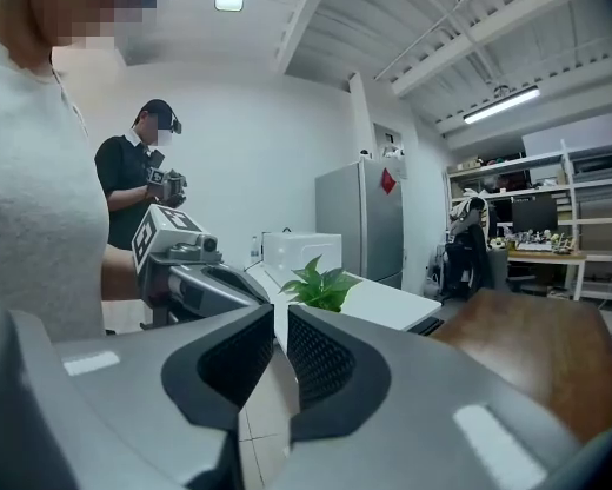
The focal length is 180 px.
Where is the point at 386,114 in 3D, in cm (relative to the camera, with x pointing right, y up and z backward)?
(101.1, 150.3, -173.4)

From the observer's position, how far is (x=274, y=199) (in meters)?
1.50

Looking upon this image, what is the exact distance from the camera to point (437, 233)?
258.3 cm

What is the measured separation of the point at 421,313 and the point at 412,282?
70.63 inches

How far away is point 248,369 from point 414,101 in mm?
3420

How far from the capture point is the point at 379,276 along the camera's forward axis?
1.25 m

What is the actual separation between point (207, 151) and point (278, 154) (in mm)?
626

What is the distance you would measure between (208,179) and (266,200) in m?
0.52

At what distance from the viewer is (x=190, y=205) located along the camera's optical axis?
121.3 centimetres

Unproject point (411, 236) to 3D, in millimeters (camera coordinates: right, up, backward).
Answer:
(1252, 81, -2006)

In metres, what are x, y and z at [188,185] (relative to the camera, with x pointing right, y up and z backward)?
(-0.935, 0.464, -1.192)

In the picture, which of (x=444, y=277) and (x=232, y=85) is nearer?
(x=232, y=85)

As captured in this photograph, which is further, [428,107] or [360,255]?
[428,107]

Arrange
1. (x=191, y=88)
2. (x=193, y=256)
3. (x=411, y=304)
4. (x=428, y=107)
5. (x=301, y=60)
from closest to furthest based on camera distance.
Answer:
(x=193, y=256), (x=411, y=304), (x=191, y=88), (x=301, y=60), (x=428, y=107)

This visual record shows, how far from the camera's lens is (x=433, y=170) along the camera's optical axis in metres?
2.51

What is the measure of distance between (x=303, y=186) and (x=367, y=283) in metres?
1.06

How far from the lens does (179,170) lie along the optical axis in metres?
1.14

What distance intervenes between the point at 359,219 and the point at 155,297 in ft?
3.83

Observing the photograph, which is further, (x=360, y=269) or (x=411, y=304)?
(x=360, y=269)

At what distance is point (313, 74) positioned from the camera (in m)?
1.55

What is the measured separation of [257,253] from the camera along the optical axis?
144.8cm

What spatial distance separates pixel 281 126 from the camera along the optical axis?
4.781ft

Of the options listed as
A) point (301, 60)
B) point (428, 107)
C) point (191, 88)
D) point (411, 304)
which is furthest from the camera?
point (428, 107)
